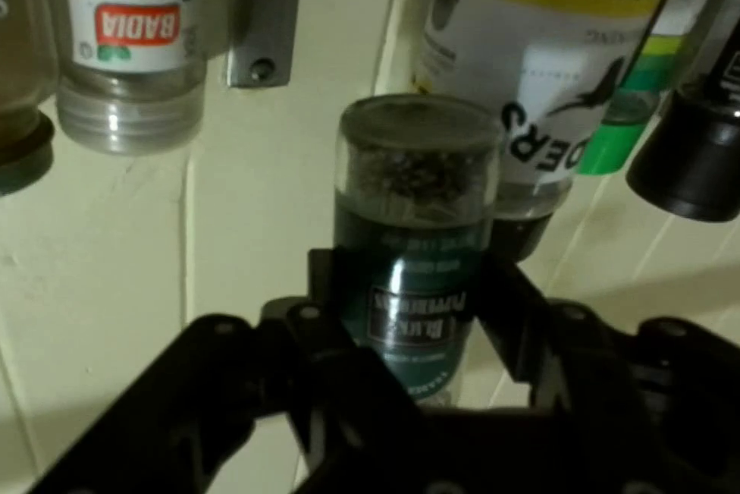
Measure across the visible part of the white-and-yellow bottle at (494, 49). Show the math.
Real size: about 6.3 cm
Edge pixels: (428, 15), (607, 107)
Apparent size = sqrt((607 - 428)^2 + (107 - 15)^2) = 201 px
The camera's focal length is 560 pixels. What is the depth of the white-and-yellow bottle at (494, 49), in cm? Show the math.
Distance = focal length * real size / apparent size = 560 * 6.3 / 201 = 17.6 cm
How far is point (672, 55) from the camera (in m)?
0.208
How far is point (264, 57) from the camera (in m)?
0.208
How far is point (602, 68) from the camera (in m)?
0.162
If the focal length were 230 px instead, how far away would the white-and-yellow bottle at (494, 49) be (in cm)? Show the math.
Distance = focal length * real size / apparent size = 230 * 6.3 / 201 = 7.2 cm
